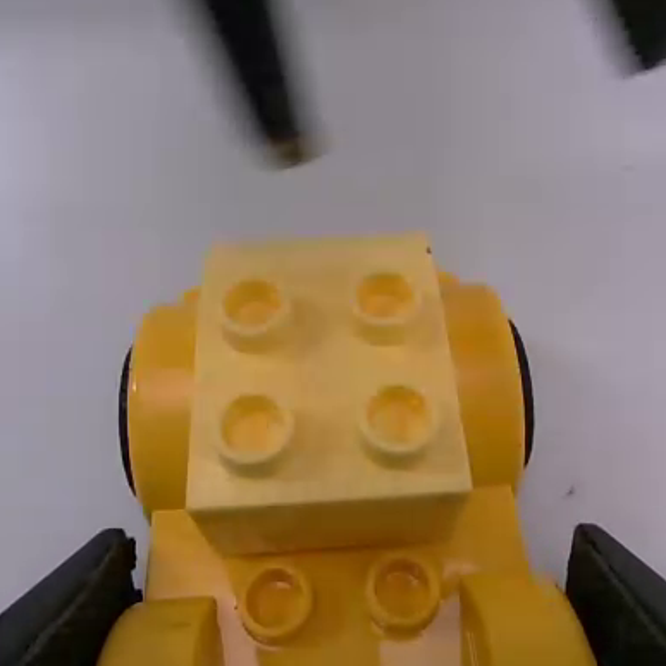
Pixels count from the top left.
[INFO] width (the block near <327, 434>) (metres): 0.030
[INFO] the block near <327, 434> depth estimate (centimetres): 7.5
